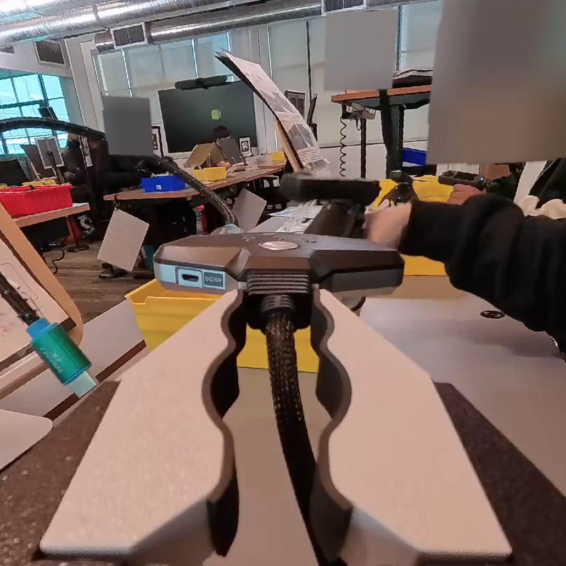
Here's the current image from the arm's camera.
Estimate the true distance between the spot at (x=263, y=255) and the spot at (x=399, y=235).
roughly 0.419 m

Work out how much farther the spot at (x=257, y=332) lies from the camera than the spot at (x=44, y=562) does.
by 0.504 m

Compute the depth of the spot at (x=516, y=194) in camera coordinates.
1.320 m from the camera.

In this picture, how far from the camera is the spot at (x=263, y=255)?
About 0.163 m.

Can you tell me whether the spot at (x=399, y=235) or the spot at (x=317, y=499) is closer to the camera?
Going with the spot at (x=317, y=499).

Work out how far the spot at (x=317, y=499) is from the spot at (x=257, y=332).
My estimate is 0.490 m.

